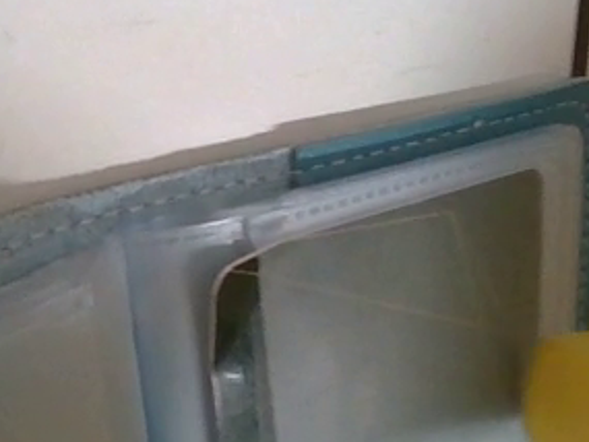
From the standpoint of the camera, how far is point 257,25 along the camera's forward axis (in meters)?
0.097

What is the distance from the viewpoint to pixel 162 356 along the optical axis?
9.5 cm

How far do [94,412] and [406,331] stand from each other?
1.87 inches

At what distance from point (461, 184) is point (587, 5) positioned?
35mm

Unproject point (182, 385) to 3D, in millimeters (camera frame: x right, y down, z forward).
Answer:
(-13, 20, 97)

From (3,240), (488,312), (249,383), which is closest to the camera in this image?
(3,240)

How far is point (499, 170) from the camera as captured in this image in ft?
0.400

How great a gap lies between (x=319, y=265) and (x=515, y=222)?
0.037 metres

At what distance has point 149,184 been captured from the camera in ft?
0.301

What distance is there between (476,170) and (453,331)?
0.079 ft

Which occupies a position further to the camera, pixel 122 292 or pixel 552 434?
pixel 552 434

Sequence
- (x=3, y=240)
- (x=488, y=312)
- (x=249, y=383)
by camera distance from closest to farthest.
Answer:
(x=3, y=240), (x=249, y=383), (x=488, y=312)

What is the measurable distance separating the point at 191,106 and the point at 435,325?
0.051m

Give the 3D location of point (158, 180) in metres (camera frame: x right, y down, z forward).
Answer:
(-0.016, -0.005, 0.092)

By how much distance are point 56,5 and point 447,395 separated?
3.17 inches

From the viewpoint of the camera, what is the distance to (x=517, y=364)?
13.5 cm

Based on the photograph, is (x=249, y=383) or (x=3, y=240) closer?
(x=3, y=240)

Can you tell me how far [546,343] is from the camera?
0.429 ft

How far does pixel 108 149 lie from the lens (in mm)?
89

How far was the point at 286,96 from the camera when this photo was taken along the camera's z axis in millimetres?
101

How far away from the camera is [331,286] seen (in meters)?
0.108

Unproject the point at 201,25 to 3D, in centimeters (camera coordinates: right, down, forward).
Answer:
(-1.1, -2.2, 9.3)
